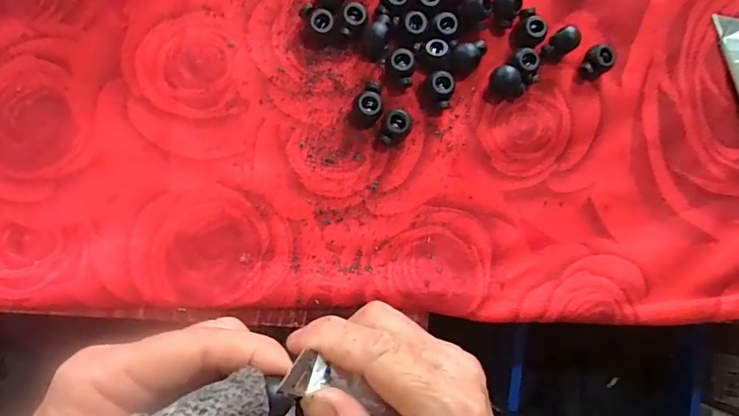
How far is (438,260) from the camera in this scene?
239 mm

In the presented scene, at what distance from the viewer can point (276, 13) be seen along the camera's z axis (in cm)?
23.6

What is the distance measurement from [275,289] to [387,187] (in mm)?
75

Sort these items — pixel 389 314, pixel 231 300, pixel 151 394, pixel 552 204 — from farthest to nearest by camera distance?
1. pixel 552 204
2. pixel 231 300
3. pixel 389 314
4. pixel 151 394

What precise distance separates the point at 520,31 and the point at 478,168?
0.077 m

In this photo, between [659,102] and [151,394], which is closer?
[151,394]

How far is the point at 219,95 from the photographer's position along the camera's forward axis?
0.746 feet

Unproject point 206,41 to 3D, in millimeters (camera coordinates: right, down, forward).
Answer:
(-80, -82, 227)

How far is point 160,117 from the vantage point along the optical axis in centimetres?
22.1

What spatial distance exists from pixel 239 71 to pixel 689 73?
0.250 meters

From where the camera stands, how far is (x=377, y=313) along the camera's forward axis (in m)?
0.201

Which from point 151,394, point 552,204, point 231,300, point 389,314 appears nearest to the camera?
point 151,394

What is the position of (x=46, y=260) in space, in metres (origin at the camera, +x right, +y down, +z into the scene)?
(-0.148, 0.024, 0.212)

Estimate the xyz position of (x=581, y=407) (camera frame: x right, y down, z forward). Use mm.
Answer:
(268, 252, 584)

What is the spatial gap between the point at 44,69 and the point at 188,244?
0.104m

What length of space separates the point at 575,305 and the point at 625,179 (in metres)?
0.076

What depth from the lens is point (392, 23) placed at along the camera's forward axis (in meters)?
0.237

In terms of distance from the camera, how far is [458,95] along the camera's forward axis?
0.247 metres

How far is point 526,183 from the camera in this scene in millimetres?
248

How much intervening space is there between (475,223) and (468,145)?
4.1cm

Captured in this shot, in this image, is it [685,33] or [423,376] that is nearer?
[423,376]

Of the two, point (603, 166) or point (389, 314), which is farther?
point (603, 166)

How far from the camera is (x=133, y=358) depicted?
0.541 ft
